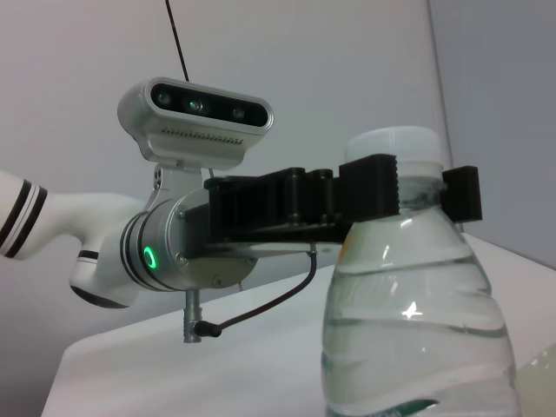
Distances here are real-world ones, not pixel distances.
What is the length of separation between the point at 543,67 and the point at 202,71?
41.9 centimetres

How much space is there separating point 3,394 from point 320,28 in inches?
26.82

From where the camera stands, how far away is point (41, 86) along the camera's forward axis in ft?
2.251

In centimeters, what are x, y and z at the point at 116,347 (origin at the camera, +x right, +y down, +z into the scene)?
(-21.4, 17.6, 67.9)

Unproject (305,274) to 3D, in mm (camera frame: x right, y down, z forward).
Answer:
(32, 97, 783)

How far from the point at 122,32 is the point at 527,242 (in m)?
0.586

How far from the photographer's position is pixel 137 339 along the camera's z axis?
68.7cm

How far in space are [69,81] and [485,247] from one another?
60.6 cm

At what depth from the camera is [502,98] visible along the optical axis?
25.10 inches

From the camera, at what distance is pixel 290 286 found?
75.2 cm

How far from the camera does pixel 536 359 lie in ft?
1.233

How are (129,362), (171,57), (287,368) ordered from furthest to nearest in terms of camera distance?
(171,57) → (129,362) → (287,368)

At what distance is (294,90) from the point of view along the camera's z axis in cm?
74.3

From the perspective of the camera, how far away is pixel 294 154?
765 mm

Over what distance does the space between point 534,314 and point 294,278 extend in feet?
1.099

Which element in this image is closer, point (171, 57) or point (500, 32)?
point (500, 32)

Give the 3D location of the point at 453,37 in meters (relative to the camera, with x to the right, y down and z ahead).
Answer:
(0.224, -0.227, 0.700)

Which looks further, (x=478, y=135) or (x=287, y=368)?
(x=478, y=135)

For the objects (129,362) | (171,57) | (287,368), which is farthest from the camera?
(171,57)

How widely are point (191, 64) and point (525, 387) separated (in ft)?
1.836

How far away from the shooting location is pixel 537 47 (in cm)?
56.1

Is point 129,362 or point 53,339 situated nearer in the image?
point 129,362

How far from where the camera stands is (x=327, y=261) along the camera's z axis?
816 mm
